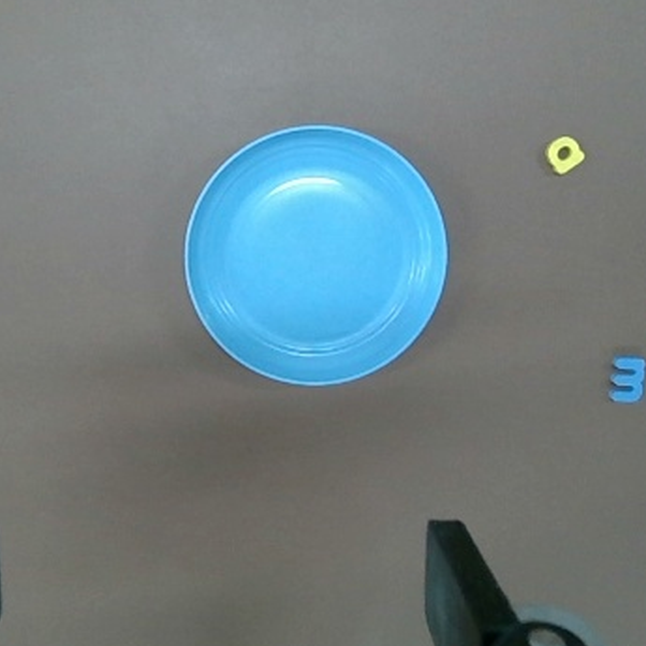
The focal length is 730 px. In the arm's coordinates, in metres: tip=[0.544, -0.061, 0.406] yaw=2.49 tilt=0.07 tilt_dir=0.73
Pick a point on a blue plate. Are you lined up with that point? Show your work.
Blue plate: at (315, 255)
Going straight down, the gripper lands at: (254, 262)
Offset right in the image ≈ 0.048 m
Offset up in the image ≈ 0.004 m
Image right, in the arm's axes = (cos(yaw), sin(yaw)) = (cos(2.49), sin(2.49)) = (-0.795, 0.606)
Image up, in the arm's axes = (-sin(yaw), cos(yaw)) = (-0.606, -0.795)
Move = offset right × image right + offset up × image up = 0.048 × (-0.795, 0.606) + 0.004 × (-0.606, -0.795) = (-0.041, 0.026) m
Target = tip + move = (0.544, -0.061) + (-0.041, 0.026) = (0.503, -0.035) m
Distance to move = √((-0.041)² + 0.026²) = 0.049 m
Lined up (within 0.02 m)? 0.049 ≥ 0.02, so no
